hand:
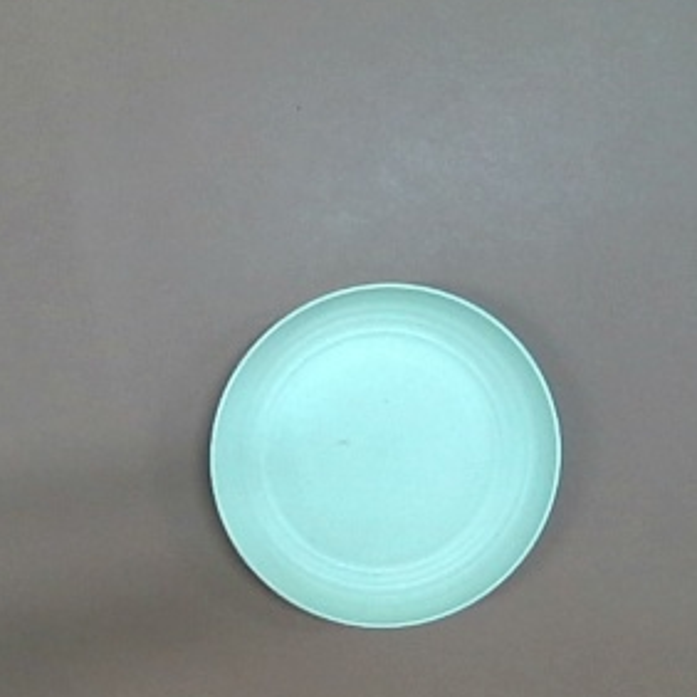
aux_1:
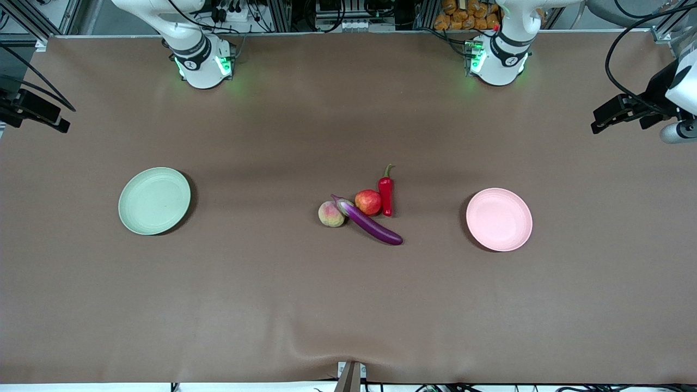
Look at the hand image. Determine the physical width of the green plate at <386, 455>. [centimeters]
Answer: 22.7cm
